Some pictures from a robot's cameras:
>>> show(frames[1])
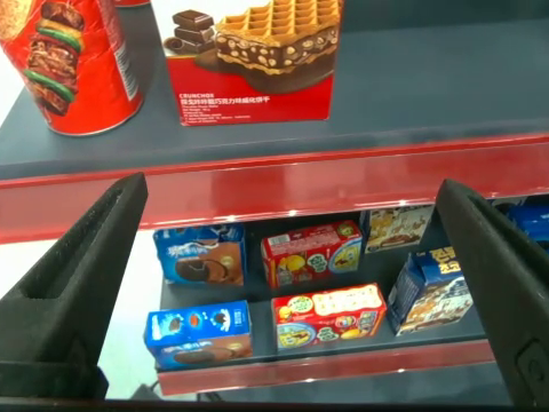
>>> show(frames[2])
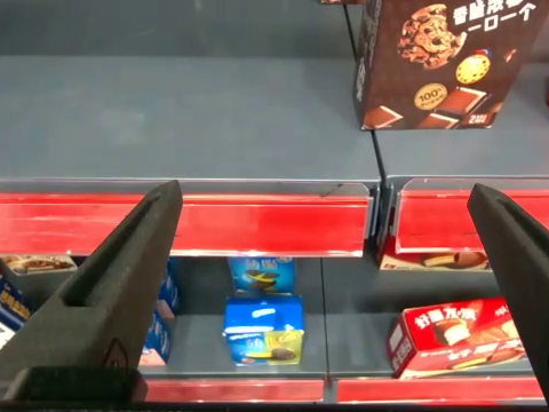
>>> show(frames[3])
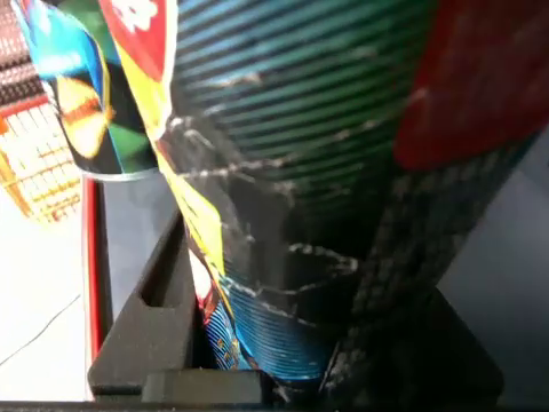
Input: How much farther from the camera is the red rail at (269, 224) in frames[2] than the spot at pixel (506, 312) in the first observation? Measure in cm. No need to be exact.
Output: 13
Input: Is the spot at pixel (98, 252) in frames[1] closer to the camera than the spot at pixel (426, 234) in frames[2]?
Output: yep
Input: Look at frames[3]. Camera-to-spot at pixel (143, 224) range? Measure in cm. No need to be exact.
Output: 25
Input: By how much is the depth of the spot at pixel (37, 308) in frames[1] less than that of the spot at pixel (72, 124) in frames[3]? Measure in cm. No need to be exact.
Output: 8
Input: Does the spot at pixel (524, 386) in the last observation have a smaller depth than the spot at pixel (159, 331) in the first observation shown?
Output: yep
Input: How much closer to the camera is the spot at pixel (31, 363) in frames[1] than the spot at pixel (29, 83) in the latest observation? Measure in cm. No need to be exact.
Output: 49
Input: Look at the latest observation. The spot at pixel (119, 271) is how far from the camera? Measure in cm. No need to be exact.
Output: 23
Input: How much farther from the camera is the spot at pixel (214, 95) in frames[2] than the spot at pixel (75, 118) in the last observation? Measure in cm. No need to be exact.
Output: 12
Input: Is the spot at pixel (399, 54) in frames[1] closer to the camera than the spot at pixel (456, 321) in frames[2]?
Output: yep
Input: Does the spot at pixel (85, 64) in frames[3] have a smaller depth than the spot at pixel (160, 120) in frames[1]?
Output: yep
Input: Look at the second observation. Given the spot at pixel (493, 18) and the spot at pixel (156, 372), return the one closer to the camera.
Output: spot at pixel (493, 18)
